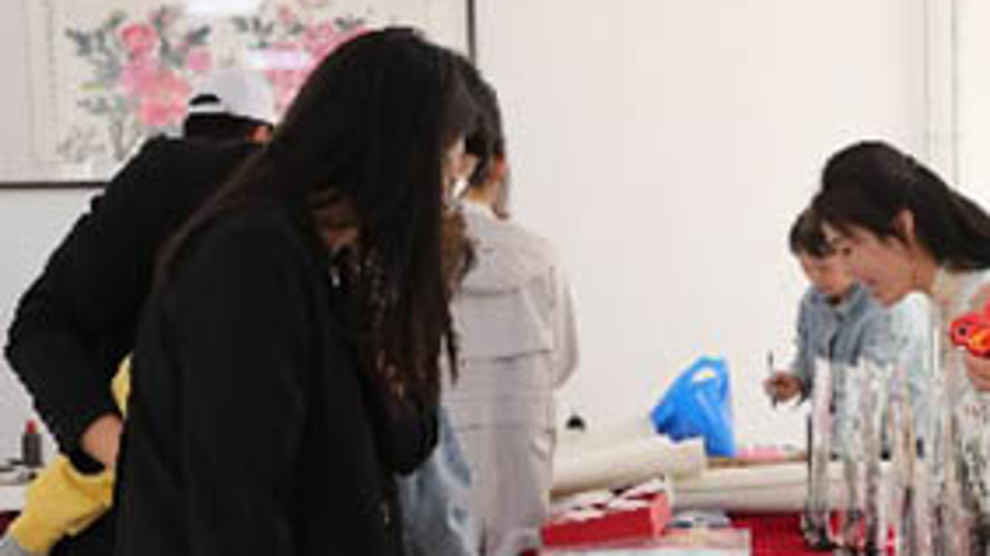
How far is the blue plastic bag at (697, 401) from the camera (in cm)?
519.5
